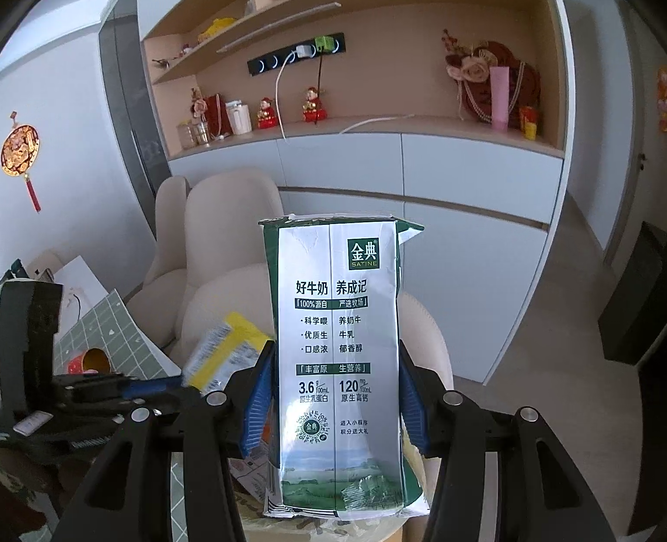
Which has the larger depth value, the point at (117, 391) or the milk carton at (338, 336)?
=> point at (117, 391)
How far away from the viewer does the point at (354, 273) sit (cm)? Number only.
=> 11.0
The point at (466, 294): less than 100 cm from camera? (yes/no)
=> yes
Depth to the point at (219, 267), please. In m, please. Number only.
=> 0.908
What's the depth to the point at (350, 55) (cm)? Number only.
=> 74.4
